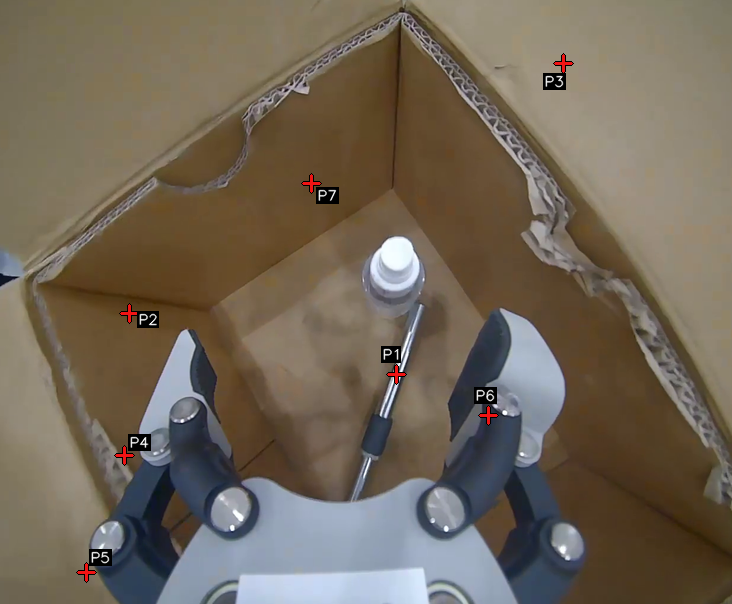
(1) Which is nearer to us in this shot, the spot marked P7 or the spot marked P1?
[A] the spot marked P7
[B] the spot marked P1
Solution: [A] the spot marked P7
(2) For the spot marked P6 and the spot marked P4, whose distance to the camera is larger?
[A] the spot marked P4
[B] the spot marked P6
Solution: [A] the spot marked P4
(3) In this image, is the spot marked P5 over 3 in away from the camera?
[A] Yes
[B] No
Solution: [A] Yes
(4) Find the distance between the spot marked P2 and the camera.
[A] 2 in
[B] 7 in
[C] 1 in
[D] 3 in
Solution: [B] 7 in
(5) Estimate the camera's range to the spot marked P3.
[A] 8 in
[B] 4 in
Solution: [B] 4 in
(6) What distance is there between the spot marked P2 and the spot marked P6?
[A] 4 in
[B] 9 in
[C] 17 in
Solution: [B] 9 in
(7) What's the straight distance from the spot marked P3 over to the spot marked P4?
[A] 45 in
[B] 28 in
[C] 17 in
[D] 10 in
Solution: [D] 10 in
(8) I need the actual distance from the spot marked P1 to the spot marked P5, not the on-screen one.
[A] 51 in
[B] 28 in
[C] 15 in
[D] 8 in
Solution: [D] 8 in
